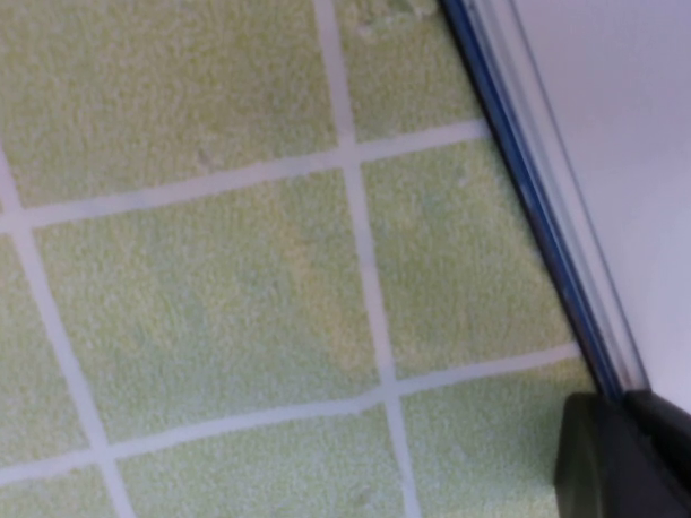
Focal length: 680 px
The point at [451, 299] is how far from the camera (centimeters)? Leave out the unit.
12

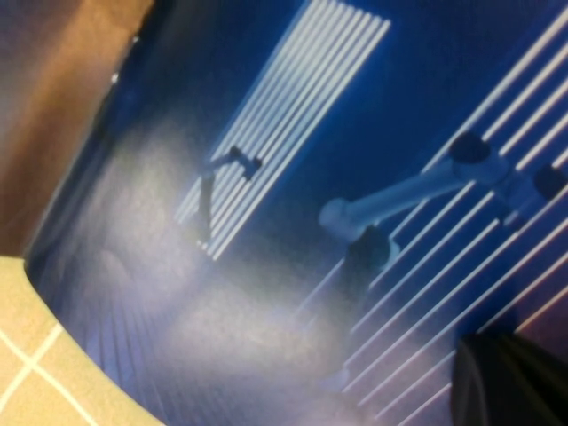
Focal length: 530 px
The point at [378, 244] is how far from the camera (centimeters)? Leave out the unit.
11

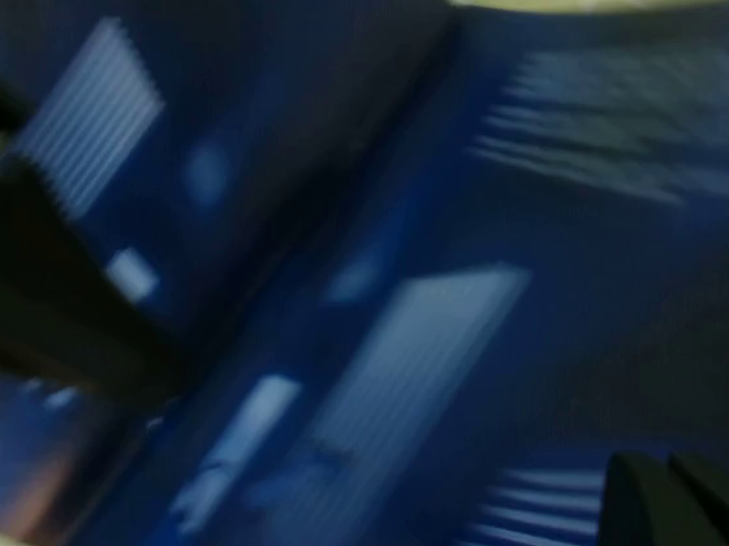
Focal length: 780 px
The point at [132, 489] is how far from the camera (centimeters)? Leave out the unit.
30

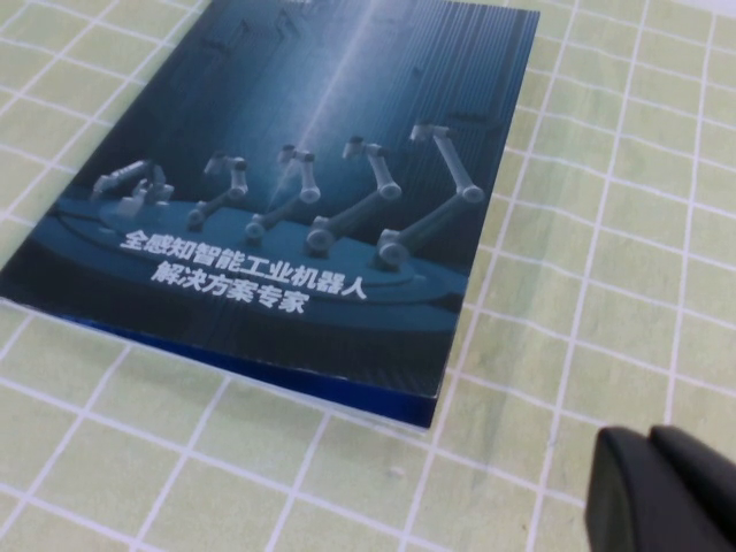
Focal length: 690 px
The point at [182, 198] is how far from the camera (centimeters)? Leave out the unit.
35

